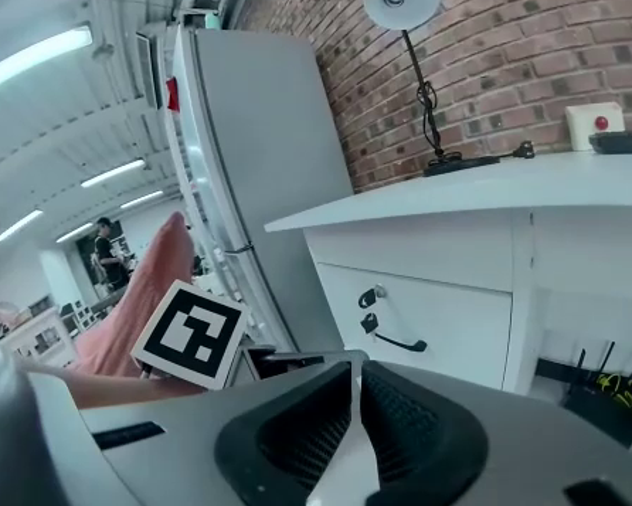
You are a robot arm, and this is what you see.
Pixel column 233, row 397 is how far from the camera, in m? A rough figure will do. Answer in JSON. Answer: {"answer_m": 0.07}
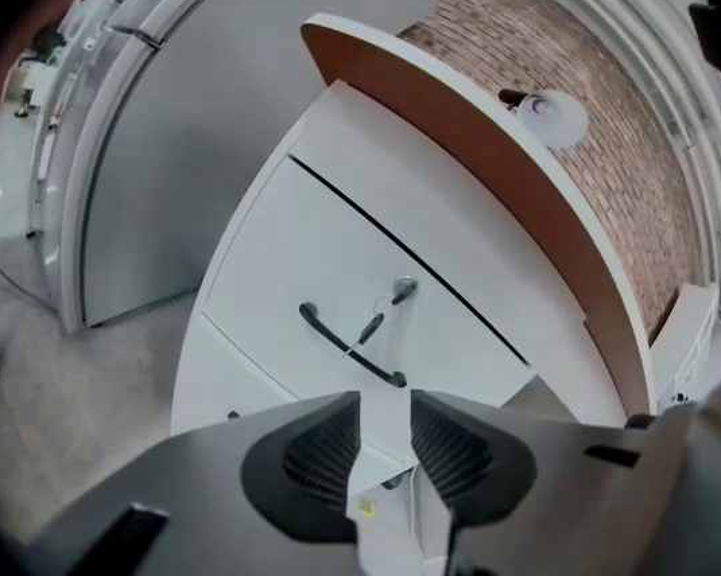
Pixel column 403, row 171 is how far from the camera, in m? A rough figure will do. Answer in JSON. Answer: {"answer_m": 0.14}
